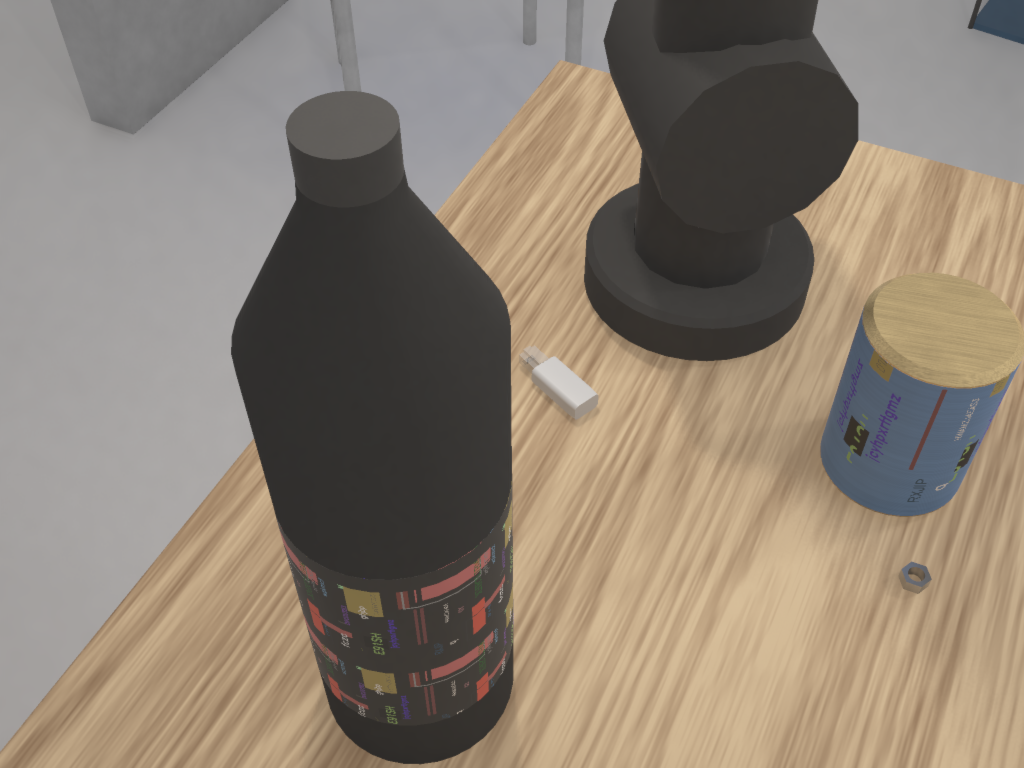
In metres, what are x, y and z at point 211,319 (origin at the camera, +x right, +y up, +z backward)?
(-0.483, 0.104, -1.839)

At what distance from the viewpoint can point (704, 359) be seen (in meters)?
0.659

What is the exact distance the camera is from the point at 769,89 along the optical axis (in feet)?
1.759

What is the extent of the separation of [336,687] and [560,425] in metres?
0.213

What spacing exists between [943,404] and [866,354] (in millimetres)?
41

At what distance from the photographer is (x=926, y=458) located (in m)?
0.551

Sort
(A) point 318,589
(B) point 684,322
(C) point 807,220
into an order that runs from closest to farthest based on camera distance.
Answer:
(A) point 318,589 → (B) point 684,322 → (C) point 807,220

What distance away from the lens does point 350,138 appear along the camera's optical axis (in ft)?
0.978

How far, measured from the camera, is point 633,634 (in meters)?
0.549

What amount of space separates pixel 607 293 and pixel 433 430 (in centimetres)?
34.0

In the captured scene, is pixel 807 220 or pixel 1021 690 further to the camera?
pixel 807 220

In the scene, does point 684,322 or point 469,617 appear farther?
point 684,322

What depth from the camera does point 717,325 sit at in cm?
64.0

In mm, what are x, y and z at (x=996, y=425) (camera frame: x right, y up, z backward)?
(268, -23, -633)

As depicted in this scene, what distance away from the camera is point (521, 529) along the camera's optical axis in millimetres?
589

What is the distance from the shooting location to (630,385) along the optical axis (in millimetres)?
653

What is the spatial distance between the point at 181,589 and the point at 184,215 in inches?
61.01
